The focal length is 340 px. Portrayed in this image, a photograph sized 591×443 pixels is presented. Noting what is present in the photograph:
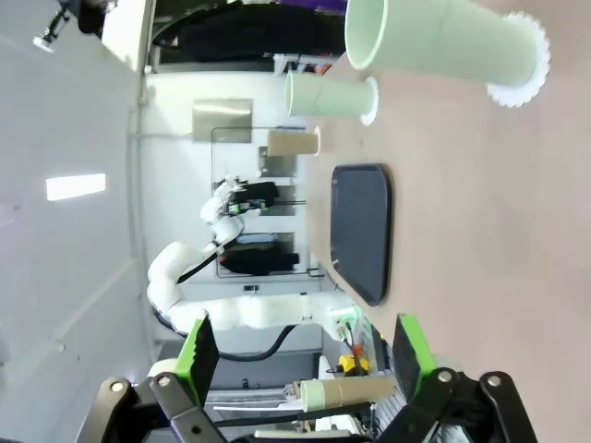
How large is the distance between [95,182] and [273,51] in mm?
2145

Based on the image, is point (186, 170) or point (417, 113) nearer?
point (417, 113)

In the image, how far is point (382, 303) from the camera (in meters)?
0.583

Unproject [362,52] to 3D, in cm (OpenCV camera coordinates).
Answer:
(5.1, -14.7, 24.9)

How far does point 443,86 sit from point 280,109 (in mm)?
4284

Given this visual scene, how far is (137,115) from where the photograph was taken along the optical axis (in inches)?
154.80

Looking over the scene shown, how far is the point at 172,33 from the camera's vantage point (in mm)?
2191

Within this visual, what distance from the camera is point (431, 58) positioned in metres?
0.209

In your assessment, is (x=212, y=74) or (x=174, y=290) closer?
(x=174, y=290)

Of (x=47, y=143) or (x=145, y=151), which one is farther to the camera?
(x=145, y=151)

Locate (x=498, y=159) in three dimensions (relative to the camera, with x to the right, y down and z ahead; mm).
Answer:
(193, -69, 285)

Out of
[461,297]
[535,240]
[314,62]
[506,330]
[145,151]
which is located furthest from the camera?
[145,151]

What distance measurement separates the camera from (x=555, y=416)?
0.188 m

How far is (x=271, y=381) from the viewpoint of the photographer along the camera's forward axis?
493.1 centimetres

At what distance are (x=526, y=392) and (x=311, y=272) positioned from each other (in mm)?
4223

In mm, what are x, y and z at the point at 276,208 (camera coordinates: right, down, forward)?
(-318, -279, 4396)

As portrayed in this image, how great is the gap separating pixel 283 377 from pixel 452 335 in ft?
16.796

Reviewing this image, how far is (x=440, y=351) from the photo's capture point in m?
0.390

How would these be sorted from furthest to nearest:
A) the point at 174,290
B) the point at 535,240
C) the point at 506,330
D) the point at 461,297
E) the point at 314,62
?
the point at 314,62 → the point at 174,290 → the point at 461,297 → the point at 506,330 → the point at 535,240

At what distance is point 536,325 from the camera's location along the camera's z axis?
231 millimetres

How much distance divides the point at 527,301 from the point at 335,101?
1.528 feet

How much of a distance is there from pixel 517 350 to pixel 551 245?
0.343 feet

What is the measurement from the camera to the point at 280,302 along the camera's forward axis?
108.2 cm
